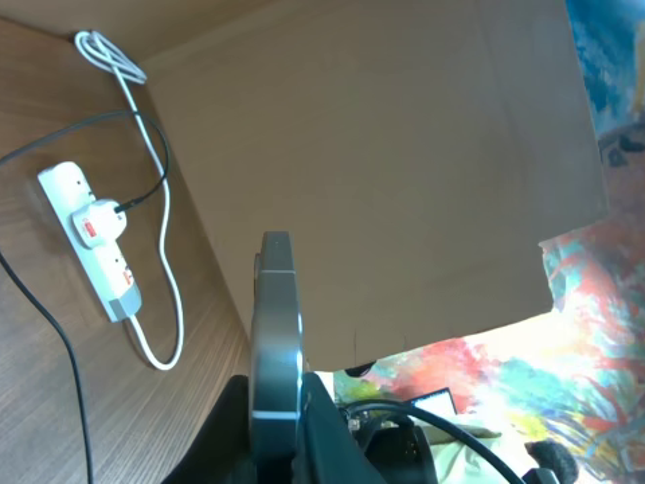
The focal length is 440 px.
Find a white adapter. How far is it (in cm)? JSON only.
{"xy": [92, 222], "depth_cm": 48.9}
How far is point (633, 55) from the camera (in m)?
1.892
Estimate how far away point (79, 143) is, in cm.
59.5
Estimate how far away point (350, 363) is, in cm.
99.2
